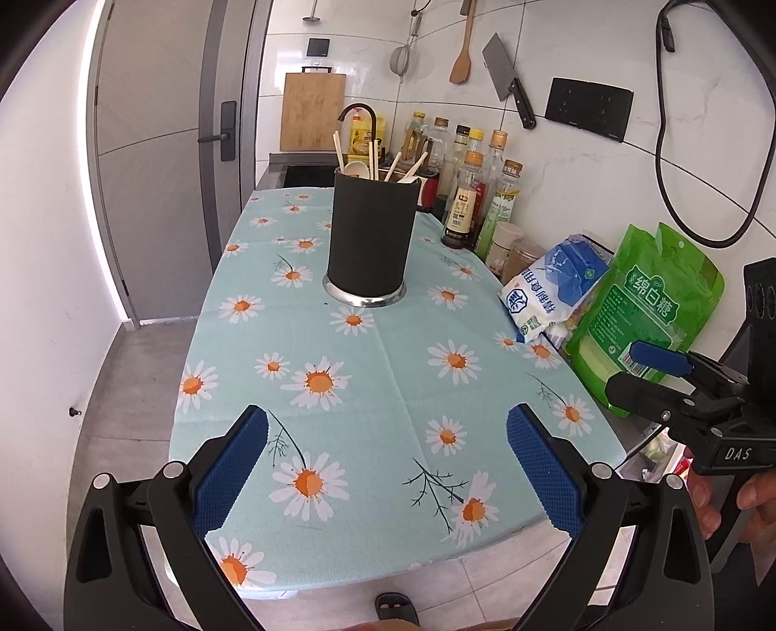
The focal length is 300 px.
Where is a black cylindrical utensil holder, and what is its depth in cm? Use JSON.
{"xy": [373, 218], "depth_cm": 32.5}
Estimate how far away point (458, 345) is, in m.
0.362
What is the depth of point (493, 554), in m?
0.843
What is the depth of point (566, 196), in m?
0.398
